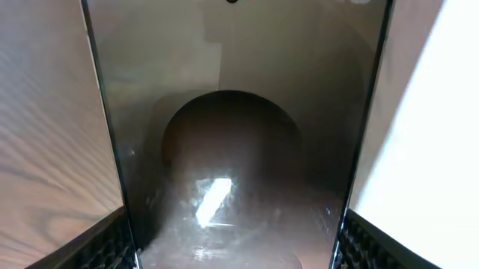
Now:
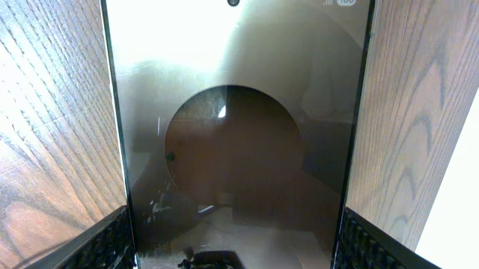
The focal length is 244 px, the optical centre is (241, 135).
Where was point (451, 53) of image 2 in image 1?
[395, 41]
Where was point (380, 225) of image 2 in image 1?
hidden
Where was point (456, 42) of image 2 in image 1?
[399, 32]
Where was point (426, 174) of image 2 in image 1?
[376, 129]
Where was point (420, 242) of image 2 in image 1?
[372, 174]
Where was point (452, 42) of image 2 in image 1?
[396, 33]
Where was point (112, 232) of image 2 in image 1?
on the gripper
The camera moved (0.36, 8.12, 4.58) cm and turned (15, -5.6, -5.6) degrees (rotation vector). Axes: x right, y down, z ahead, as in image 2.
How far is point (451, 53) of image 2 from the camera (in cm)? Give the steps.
In image 1: (395, 41)
Lens distortion: small
Without the rotation = (395, 41) rotated by (-15, 5.6, 5.6) degrees = (426, 121)
Parallax in y = 121 − 53 = 68 px
Pixels from centre = 121 − 135 = -14 px
Depth = (focal length × move down − pixels from centre × move ahead) / parallax = (244 × 8.12 − (-14) × 4.58) / 68 = (1981.28 − (-64.12)) / 68 = 2045.4 / 68 = 30.1 cm
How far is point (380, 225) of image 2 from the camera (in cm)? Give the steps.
In image 1: hidden, so can't triangulate
Estimated depth ≈ 47.9 cm
